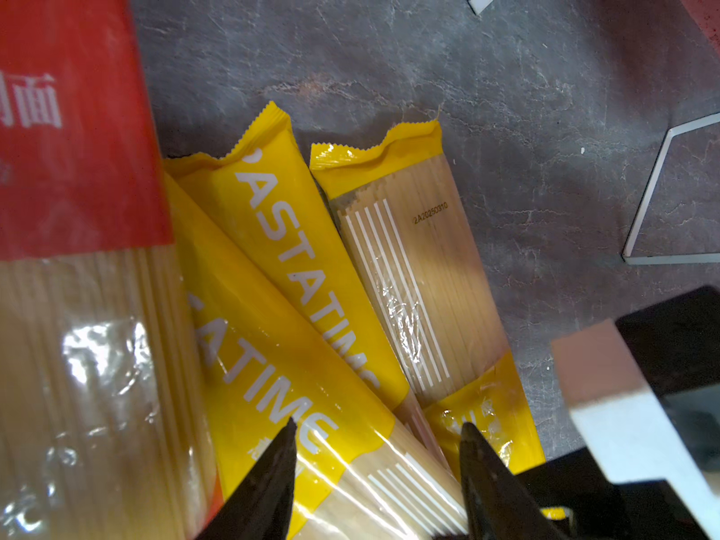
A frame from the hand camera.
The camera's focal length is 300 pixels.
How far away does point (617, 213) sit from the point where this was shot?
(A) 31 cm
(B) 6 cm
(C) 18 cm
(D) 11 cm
(A)
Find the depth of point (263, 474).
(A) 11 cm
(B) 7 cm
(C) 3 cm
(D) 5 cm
(B)
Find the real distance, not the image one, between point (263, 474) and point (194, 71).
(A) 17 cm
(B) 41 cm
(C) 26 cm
(A)
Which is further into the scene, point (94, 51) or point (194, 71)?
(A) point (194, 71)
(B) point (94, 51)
(A)
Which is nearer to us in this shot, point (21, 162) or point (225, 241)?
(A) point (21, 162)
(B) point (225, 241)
(A)
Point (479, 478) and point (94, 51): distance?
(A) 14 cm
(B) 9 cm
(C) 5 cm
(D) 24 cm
(A)
